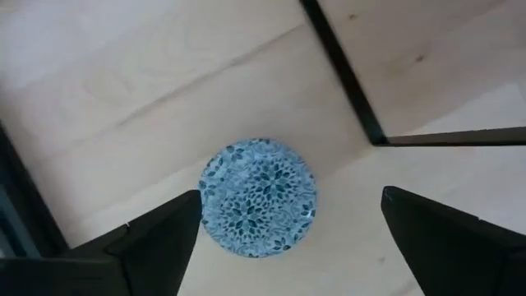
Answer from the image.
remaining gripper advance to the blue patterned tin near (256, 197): 3 cm
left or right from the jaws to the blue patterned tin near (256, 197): left
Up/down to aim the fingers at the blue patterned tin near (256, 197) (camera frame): down
